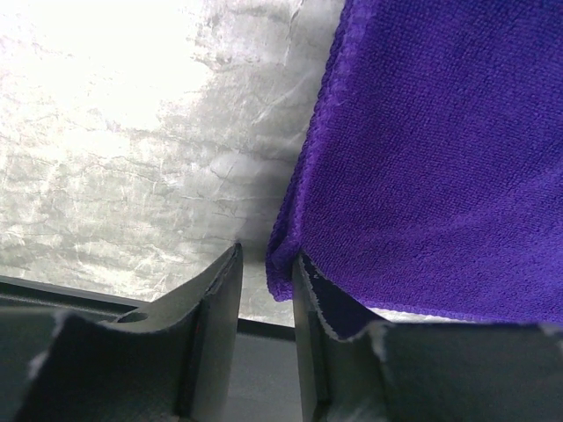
Given the spot at pixel (119, 244) and the spot at pixel (317, 32), return the one closer to the camera.
Answer: the spot at pixel (317, 32)
Quick one: depth of the spot at pixel (326, 44)? [millimetres]
Answer: roughly 99 millimeters
Compute the depth of the spot at pixel (67, 196) in camera coordinates. [millimetres]
Answer: roughly 129 millimeters
